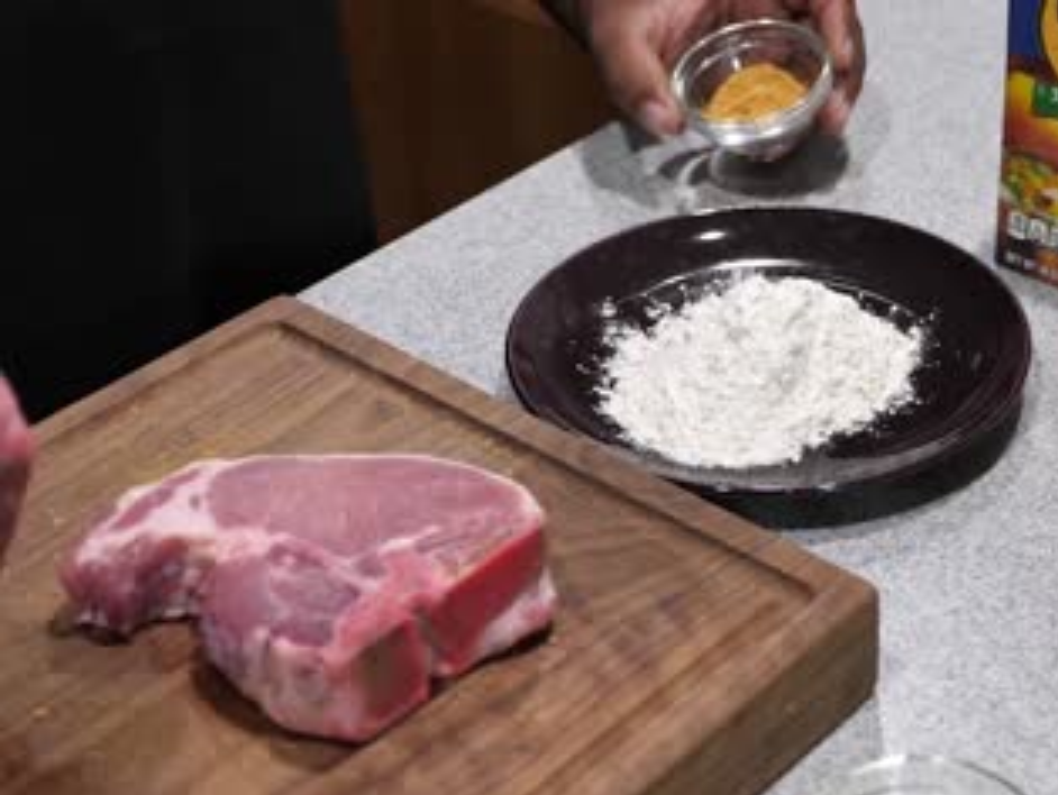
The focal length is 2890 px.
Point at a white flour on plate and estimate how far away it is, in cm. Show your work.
Position in the image: (756, 375)
Endpoints: (601, 395), (918, 352)
Span in pixels = sqrt((918 - 601)^2 + (395 - 352)^2) = 320 px
True span: about 13.0 cm
Depth = focal length * true span / span in pixels = 2890 * 13.0 / 320 = 117.4 cm
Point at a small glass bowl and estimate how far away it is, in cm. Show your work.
Position in the image: (742, 55)
Endpoints: (675, 96), (830, 72)
Span in pixels = sqrt((830 - 675)^2 + (96 - 72)^2) = 157 px
True span: about 7.3 cm
Depth = focal length * true span / span in pixels = 2890 * 7.3 / 157 = 134.4 cm
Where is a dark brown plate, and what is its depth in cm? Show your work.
Position in the image: (844, 264)
Endpoints: (520, 311), (1019, 385)
Span in pixels = sqrt((1019 - 520)^2 + (385 - 311)^2) = 504 px
True span: about 20.8 cm
Depth = focal length * true span / span in pixels = 2890 * 20.8 / 504 = 119.3 cm
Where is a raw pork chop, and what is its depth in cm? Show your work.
Position in the image: (325, 577)
Endpoints: (62, 567), (550, 584)
Span in pixels = sqrt((550 - 62)^2 + (584 - 567)^2) = 488 px
True span: about 16.9 cm
Depth = focal length * true span / span in pixels = 2890 * 16.9 / 488 = 100.1 cm
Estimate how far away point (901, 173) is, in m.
1.34
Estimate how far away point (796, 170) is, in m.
1.35
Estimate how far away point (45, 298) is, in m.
1.34
